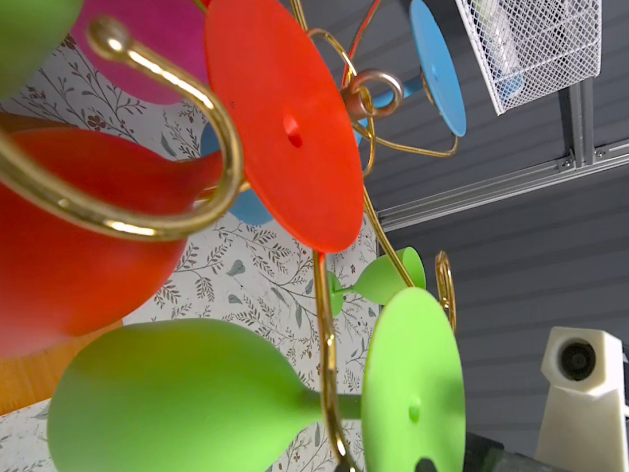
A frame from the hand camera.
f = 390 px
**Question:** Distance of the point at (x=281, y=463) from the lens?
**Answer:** roughly 510 millimeters

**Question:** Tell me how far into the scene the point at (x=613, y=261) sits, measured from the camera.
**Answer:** roughly 621 millimeters

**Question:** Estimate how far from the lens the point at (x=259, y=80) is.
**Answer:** roughly 109 millimeters

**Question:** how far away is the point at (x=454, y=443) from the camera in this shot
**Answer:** roughly 121 millimeters

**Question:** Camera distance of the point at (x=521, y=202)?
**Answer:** roughly 759 millimeters

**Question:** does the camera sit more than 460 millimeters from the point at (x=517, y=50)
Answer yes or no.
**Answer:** no

